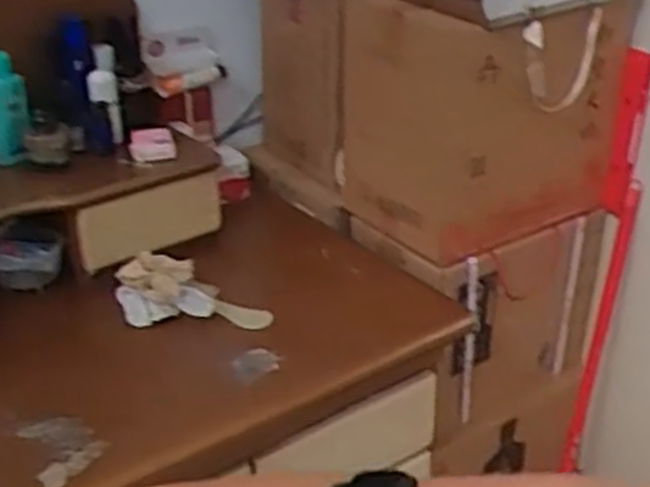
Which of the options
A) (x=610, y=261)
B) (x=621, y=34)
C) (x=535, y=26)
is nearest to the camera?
(x=535, y=26)

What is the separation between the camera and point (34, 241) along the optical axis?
1227mm

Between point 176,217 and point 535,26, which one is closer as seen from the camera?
point 535,26

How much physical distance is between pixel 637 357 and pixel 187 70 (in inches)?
36.43

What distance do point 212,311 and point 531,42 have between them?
500 millimetres

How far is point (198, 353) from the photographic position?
1.118 meters

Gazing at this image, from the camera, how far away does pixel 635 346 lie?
164.9cm

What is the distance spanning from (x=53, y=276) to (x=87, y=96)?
248mm

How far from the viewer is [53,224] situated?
1223 mm

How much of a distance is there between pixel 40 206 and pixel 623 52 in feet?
2.564

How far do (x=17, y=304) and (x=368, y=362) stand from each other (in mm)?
473

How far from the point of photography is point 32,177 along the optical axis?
1205mm

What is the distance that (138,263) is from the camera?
1.172 metres

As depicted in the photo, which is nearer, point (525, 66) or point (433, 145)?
point (525, 66)

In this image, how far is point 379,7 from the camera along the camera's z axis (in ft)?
3.943

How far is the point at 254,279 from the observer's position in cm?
127.3

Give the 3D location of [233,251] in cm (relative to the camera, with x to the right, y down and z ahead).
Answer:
(-13.3, 1.2, 135.1)

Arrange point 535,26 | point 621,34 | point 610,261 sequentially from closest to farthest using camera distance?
point 535,26
point 621,34
point 610,261

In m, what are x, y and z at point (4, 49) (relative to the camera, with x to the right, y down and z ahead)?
(-0.422, -0.256, 1.234)

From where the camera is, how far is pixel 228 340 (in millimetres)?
1133

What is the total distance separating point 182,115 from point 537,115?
523mm

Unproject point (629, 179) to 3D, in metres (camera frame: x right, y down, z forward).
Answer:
(0.439, -0.092, 1.349)
